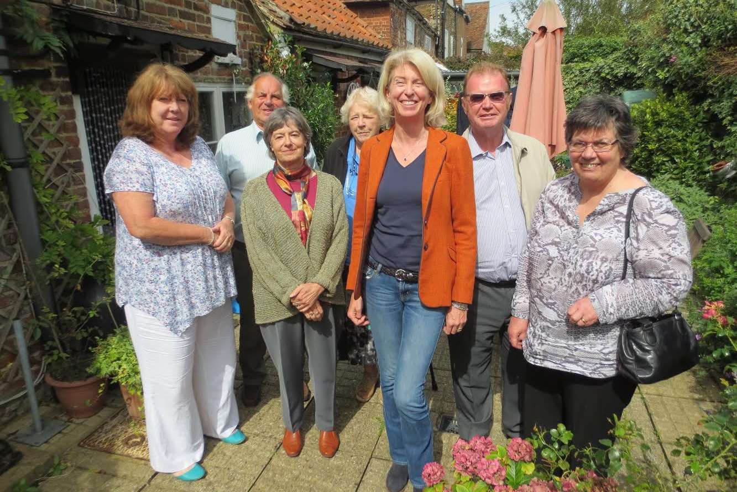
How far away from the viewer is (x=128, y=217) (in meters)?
2.22

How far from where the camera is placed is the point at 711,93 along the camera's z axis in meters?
6.76

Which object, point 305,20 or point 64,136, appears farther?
point 305,20

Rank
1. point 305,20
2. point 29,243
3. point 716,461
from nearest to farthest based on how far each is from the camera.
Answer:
point 716,461, point 29,243, point 305,20

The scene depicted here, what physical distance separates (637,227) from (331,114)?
211 inches

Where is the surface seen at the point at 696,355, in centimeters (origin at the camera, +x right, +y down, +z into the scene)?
(123, 41, 183)

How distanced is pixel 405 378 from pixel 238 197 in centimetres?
163

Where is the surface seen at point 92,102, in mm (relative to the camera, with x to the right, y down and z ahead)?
(-2075, -1081, 3654)

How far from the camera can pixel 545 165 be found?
2479 millimetres

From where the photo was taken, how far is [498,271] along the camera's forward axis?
242 cm

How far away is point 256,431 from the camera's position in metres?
3.07

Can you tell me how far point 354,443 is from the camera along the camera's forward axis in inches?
116

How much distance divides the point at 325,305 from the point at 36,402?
1.92 m

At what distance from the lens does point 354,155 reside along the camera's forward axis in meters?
3.23

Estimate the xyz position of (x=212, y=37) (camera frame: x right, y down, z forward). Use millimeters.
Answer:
(-1580, -2104, 4906)

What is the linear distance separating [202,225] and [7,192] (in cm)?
148

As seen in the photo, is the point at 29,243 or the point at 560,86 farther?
the point at 560,86

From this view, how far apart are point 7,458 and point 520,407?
9.61ft

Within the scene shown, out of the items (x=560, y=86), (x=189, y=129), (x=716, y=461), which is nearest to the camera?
(x=716, y=461)

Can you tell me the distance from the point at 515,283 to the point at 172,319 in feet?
5.69

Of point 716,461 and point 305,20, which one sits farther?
point 305,20

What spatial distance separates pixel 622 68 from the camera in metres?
10.5

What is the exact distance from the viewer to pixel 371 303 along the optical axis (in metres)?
2.41
